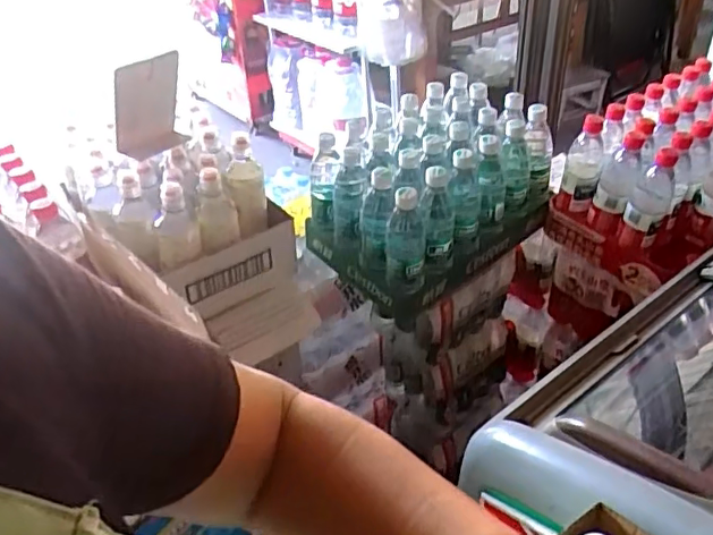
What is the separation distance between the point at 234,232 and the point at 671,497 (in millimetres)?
719

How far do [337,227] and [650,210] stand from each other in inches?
21.67

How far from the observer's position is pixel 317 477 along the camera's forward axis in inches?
12.61

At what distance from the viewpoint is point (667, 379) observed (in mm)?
950

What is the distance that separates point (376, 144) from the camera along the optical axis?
3.530 ft

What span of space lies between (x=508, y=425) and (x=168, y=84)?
30.04 inches

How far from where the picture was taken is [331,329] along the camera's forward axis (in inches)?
51.93

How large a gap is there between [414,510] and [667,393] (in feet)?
2.650

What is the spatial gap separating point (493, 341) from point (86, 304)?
1214 millimetres

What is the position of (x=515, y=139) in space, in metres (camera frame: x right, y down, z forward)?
(0.285, -0.229, 1.115)

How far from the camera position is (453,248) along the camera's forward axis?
1103 mm

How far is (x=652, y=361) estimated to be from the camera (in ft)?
3.001

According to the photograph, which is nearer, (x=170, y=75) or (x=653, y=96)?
(x=170, y=75)

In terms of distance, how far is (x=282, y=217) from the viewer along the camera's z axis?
3.457 ft

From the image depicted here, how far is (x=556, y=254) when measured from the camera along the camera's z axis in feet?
4.149

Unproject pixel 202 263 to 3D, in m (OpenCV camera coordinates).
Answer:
(-0.239, -0.006, 0.999)

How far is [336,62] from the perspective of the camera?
276.3 cm

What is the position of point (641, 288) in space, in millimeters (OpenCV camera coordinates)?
(523, 39, 1126)

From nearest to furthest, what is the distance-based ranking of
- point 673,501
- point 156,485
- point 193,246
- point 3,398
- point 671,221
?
1. point 3,398
2. point 156,485
3. point 673,501
4. point 193,246
5. point 671,221

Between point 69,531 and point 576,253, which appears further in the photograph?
point 576,253

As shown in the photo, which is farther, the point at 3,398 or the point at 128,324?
the point at 128,324

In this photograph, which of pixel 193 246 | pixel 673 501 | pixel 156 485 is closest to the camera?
pixel 156 485

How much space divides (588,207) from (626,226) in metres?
0.078
